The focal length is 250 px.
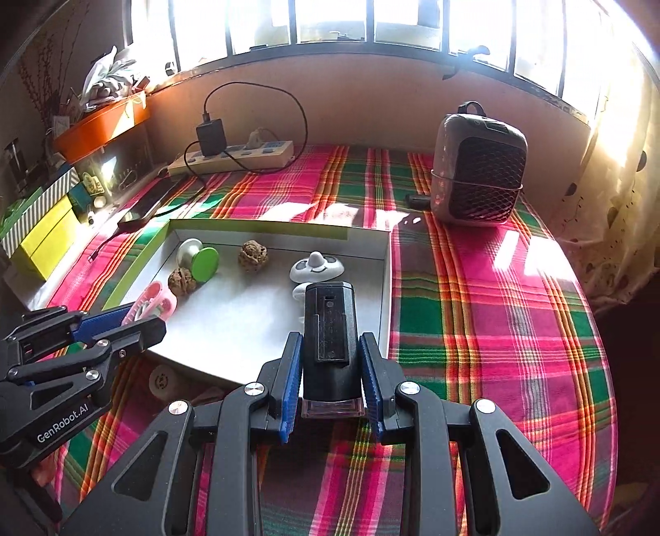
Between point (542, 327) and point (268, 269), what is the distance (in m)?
0.274

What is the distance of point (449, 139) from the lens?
20.7cm

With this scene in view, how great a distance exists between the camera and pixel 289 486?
115 mm

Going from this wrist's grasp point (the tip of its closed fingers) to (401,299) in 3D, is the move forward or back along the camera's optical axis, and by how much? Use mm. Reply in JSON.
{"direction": "forward", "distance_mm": 78}

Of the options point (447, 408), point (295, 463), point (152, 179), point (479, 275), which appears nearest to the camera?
point (447, 408)

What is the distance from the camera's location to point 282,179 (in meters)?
0.363

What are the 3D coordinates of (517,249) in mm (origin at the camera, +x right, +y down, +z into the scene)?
(235, -34, 249)

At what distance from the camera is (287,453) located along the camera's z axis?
0.427 feet

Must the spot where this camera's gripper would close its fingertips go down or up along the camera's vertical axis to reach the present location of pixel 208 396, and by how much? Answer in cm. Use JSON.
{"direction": "down", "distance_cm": 4.3}

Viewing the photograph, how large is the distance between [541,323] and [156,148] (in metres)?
0.803

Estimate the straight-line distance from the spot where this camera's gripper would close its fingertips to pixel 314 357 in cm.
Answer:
2.7

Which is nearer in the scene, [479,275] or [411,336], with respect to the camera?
[411,336]

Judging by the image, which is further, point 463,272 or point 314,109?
point 314,109

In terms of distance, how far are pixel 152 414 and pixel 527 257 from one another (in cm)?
41.3

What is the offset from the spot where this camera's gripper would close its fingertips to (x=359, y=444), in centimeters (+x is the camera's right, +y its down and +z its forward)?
(1.9, 6.9, 0.4)

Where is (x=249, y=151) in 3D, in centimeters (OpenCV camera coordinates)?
(-13.9, -22.2, 39.6)

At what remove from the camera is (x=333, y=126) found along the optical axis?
0.435 metres

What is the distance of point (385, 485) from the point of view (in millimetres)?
113

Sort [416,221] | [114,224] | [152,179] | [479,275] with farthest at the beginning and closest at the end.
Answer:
[152,179], [114,224], [416,221], [479,275]

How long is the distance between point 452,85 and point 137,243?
0.575 meters

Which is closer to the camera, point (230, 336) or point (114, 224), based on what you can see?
point (230, 336)

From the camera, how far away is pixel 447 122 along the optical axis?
8.03 inches

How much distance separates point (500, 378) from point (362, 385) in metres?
0.134

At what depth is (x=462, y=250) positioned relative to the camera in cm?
24.8

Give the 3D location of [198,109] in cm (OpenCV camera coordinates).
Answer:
(-28.8, -37.2, 41.8)

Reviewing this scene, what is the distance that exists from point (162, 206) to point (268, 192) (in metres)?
0.184

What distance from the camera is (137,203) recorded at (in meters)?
0.338
